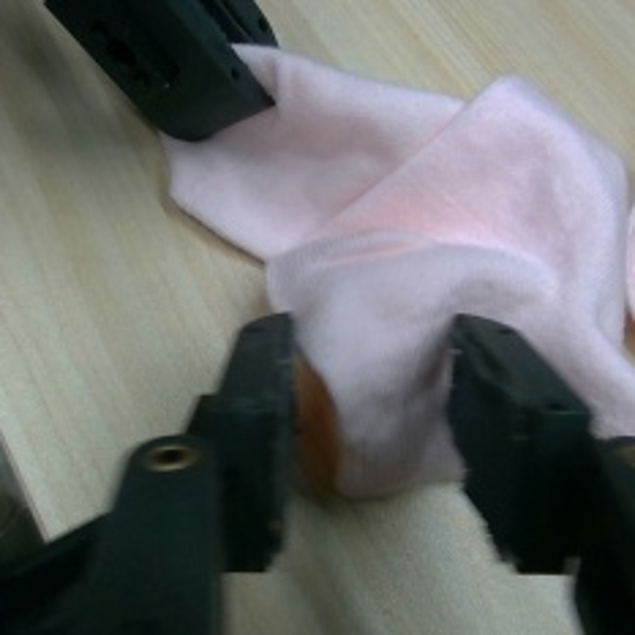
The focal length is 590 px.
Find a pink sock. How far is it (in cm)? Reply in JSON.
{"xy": [429, 208], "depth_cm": 10.1}
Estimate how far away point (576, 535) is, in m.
0.07
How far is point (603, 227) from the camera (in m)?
0.10
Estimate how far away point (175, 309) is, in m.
0.12
